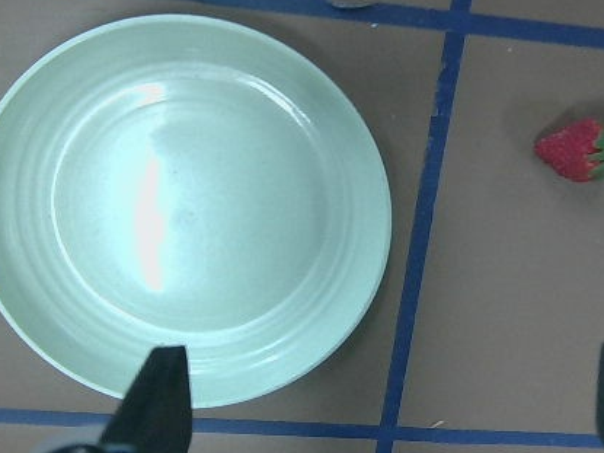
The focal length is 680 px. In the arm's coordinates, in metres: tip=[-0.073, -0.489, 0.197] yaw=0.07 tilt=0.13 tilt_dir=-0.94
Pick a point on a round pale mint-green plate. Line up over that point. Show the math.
Round pale mint-green plate: at (178, 182)
Where the gripper would land: (349, 161)
Gap right in the picture ≈ -0.084 m
Gap up in the picture ≈ -0.010 m
Picture right, in the arm's axes = (cos(yaw), sin(yaw)) = (cos(0.07), sin(0.07)) = (0.998, 0.070)
Picture up, in the arm's axes = (-sin(yaw), cos(yaw)) = (-0.070, 0.998)
Move = gap right × picture right + gap up × picture up = -0.084 × (0.998, 0.070) + (-0.010) × (-0.070, 0.998) = (-0.083, -0.016) m
Target = tip + move = (-0.073, -0.489) + (-0.083, -0.016) = (-0.156, -0.505) m
Distance to move = √((-0.083)² + (-0.016)²) = 0.085 m
Lined up before moving (within 0.02 m)? 0.085 ≥ 0.02, so no
